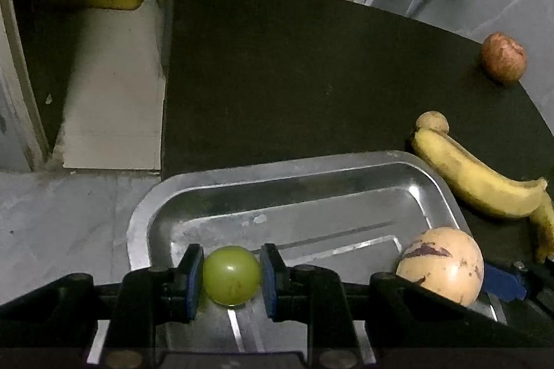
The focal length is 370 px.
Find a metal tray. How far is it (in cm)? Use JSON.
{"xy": [432, 176], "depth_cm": 22.8}
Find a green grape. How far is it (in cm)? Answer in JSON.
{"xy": [231, 275], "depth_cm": 15.7}
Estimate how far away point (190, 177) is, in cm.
19.5
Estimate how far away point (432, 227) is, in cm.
21.9
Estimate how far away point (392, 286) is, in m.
0.09
